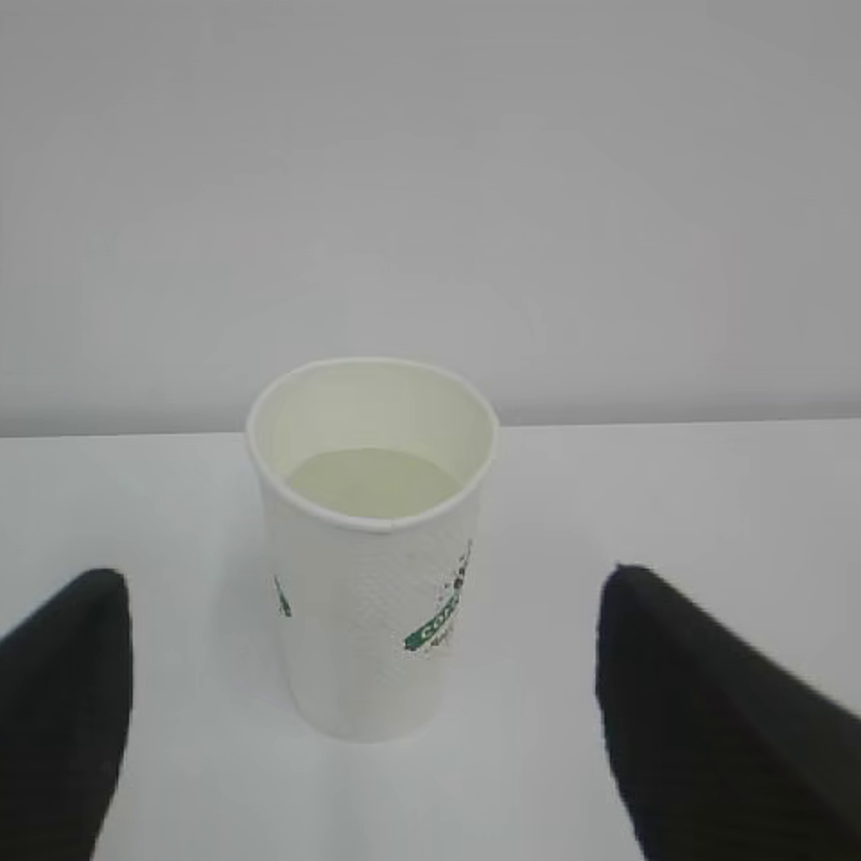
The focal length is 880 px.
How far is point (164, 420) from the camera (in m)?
0.498
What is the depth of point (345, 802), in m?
0.293
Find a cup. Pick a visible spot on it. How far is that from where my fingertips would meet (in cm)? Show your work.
Where the fingertips would meet: at (365, 633), depth ≈ 12.0 cm
Cup: at (377, 537), depth ≈ 23.8 cm
Ahead = object depth - fingertip depth = 23.8 - 12.0 = 11.8 cm
Right of the fingertips ≈ 0.6 cm
Down from the fingertips ≈ 0.5 cm
Distance = sqrt(ahead^2 + right^2 + down^2) = sqrt(11.8^2 + 0.6^2 + 0.5^2) = 11.8 cm
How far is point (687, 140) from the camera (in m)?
0.413
